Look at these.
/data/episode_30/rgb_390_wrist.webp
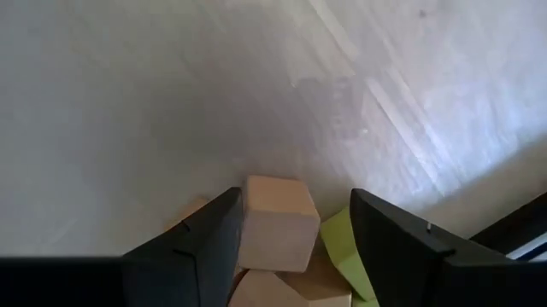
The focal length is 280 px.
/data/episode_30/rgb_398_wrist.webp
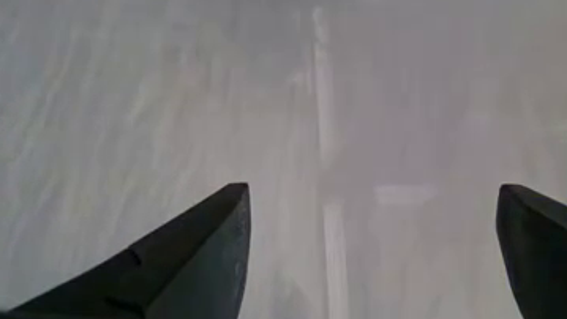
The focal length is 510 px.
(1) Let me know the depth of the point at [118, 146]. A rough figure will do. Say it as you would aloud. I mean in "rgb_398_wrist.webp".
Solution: twenty centimetres
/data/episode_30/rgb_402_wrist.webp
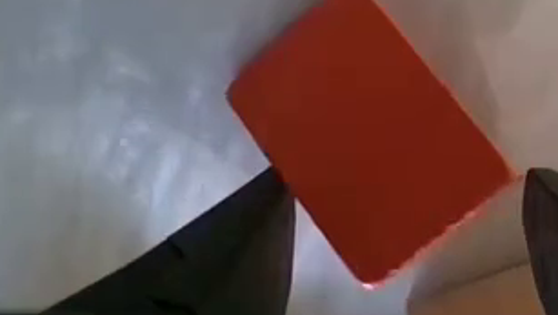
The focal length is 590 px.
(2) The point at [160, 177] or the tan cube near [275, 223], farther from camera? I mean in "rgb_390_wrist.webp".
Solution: the point at [160, 177]
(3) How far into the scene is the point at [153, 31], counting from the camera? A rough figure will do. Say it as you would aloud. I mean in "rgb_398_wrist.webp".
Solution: twenty-two centimetres
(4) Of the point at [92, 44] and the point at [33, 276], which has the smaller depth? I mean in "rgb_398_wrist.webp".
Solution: the point at [33, 276]
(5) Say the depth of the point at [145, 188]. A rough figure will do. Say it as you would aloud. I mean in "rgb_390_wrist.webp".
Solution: fourteen centimetres
